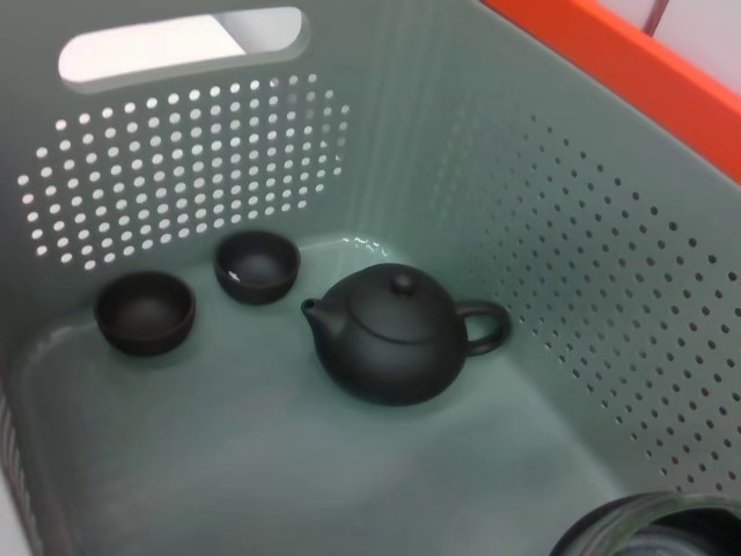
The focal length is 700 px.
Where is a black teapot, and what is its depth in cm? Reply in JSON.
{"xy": [391, 342], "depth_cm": 34.8}
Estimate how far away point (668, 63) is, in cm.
27.1
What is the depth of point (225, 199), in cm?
37.8
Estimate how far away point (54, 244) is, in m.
0.34
